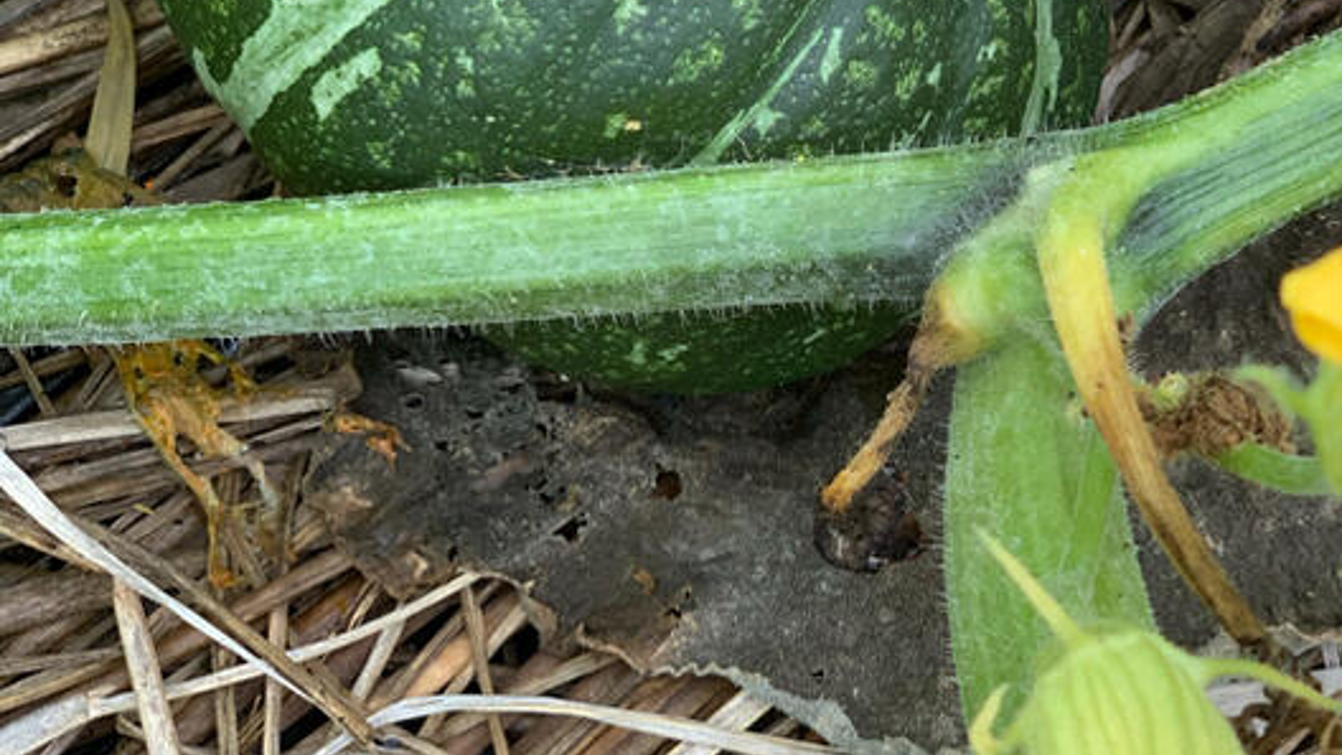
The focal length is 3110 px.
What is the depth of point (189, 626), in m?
0.531
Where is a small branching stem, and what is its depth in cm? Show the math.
Location: (1122, 405)
Edge pixels: (1056, 197), (1244, 644)
Size in the image = sqrt((1244 - 1056)^2 + (644 - 197)^2) = 485 px
Actual size ≈ 6.3 cm
Distance = focal length * actual size / size in the image = 3110 * 6.3 / 485 = 40.4 cm
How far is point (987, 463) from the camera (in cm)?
43.9
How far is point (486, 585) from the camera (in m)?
0.541
